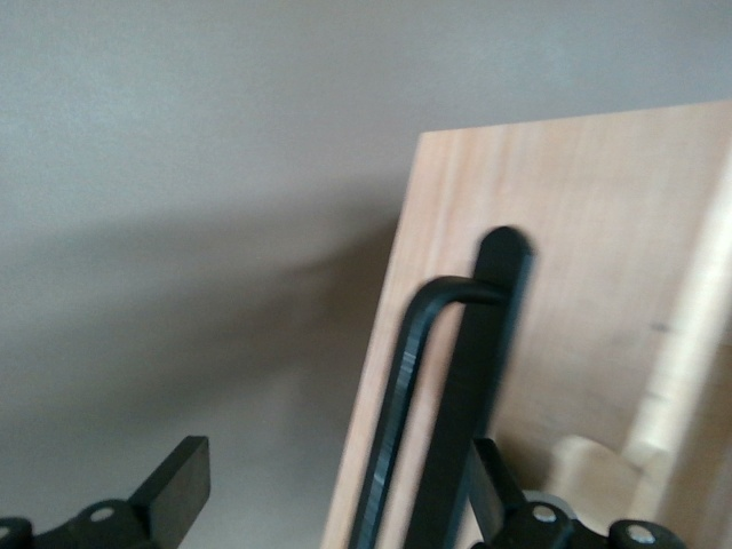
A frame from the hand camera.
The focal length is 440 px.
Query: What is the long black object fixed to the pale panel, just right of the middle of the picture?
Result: It is a black handle.
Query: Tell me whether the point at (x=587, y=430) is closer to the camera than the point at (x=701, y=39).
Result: Yes
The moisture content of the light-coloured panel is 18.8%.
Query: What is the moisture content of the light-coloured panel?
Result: 18.8%
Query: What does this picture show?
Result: A robot gripper's dark jaws are near a pale wooden panel with a black handle on it, against a plain grey surface.
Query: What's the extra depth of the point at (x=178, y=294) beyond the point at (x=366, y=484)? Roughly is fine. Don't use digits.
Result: Eighteen centimetres
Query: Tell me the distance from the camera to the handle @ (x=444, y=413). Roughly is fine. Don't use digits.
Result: Eighteen centimetres
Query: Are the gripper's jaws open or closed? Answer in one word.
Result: Open
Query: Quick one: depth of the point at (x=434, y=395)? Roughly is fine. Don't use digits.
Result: Nineteen centimetres
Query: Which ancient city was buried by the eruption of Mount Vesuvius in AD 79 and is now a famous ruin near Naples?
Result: Pompeii
